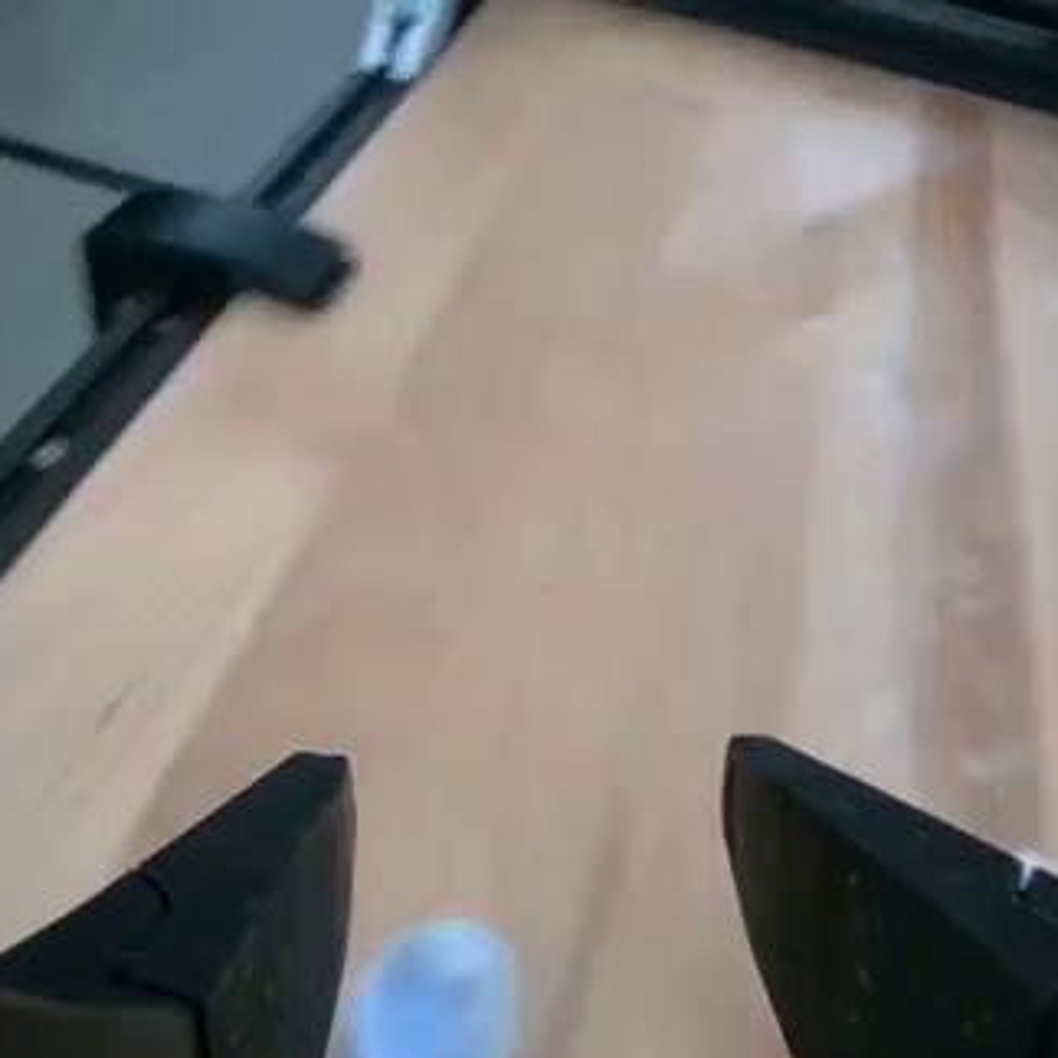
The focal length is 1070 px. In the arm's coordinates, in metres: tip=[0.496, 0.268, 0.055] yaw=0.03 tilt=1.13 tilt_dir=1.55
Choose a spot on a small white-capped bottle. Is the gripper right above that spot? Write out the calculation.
Small white-capped bottle: at (434, 1017)
Going straight down, the gripper lands at: (480, 997)
Offset right in the picture ≈ -0.010 m
Offset up in the picture ≈ -0.019 m
Picture right, in the arm's axes = (cos(yaw), sin(yaw)) = (cos(0.03), sin(0.03)) = (1.000, 0.030)
Picture up, in the arm's axes = (-sin(yaw), cos(yaw)) = (-0.030, 1.000)
Move = offset right × picture right + offset up × picture up = -0.010 × (1.000, 0.030) + (-0.019) × (-0.030, 1.000) = (-0.009, -0.019) m
New position = tip + move = (0.496, 0.268) + (-0.009, -0.019) = (0.487, 0.249) m
Length of the move = √((-0.009)² + (-0.019)²) = 0.021 m
Lined up (within 0.02 m)? 0.021 ≥ 0.02, so no
